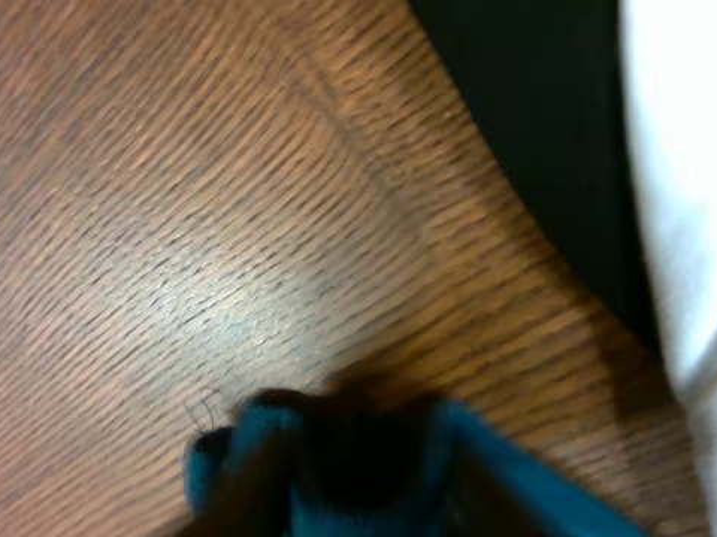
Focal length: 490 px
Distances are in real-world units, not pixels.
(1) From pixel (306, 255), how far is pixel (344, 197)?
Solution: 0.014 m.
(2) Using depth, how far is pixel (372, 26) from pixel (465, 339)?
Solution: 0.057 m.
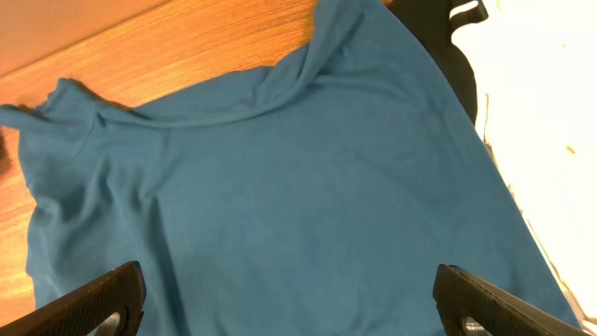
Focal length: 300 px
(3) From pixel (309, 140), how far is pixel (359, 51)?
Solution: 0.132 m.
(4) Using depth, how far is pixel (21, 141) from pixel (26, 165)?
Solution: 0.043 m.
